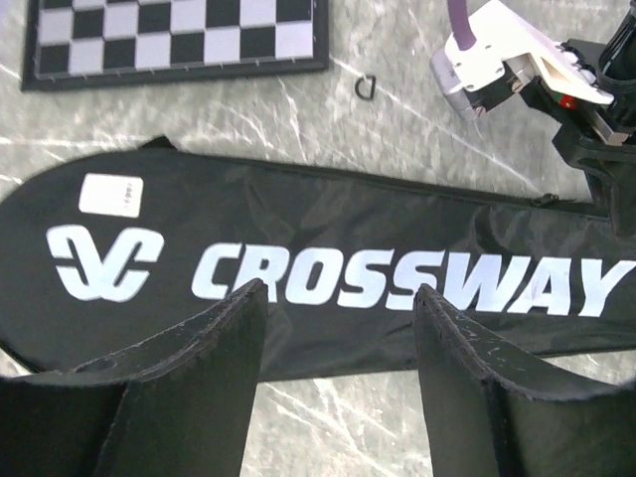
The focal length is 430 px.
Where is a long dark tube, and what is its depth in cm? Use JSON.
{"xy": [469, 37], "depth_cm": 20.2}
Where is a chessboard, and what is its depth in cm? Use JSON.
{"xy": [103, 44], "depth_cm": 42.8}
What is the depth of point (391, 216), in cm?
37.5
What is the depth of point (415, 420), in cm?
37.5
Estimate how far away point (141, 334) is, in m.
0.404
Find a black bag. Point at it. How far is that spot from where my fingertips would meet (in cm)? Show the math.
Where the fingertips would meet: at (341, 291), depth ≈ 14.9 cm
Black bag: at (129, 236), depth ≈ 40.4 cm
Forward = object depth - fingertip depth = 40.4 - 14.9 = 25.5 cm
Right of the fingertips ≈ -21.1 cm
Down from the fingertips ≈ -2.2 cm
Distance = √(forward² + right² + down²) = √(25.5² + (-21.1)² + (-2.2)²) = 33.2 cm
